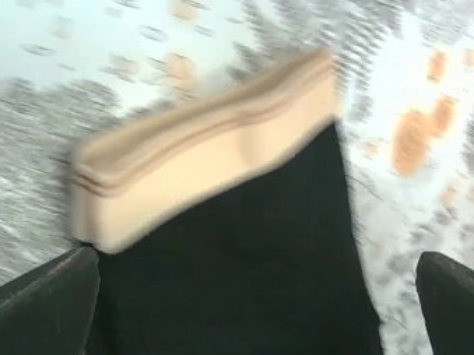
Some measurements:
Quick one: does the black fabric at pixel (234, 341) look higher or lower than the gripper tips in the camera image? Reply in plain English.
In the camera image, the black fabric at pixel (234, 341) appears lower than the gripper tips.
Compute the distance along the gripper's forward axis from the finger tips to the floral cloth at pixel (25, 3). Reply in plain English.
To be level with the floral cloth at pixel (25, 3), the gripper must still advance 9 centimetres.
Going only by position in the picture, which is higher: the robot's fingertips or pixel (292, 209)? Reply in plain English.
Pixel (292, 209) is higher in the picture.
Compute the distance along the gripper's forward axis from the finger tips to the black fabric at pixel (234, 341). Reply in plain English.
To be level with the black fabric at pixel (234, 341), the gripper must still advance 4 centimetres.
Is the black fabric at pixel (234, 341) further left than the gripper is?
yes
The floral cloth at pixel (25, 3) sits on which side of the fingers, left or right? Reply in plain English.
Relative to the gripper, the floral cloth at pixel (25, 3) is on the left.
